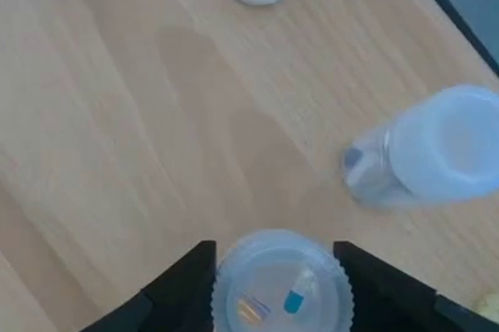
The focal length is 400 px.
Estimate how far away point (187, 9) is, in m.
0.167
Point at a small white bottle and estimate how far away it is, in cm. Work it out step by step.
Location: (440, 156)
Edge pixels: (410, 109), (458, 199)
Apparent size = sqrt((458 - 410)^2 + (199 - 109)^2) = 102 px
Real size: about 3.0 cm
Depth = focal length * real size / apparent size = 400 * 3.0 / 102 = 11.8 cm
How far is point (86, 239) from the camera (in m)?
0.158
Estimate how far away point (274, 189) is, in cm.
16.2
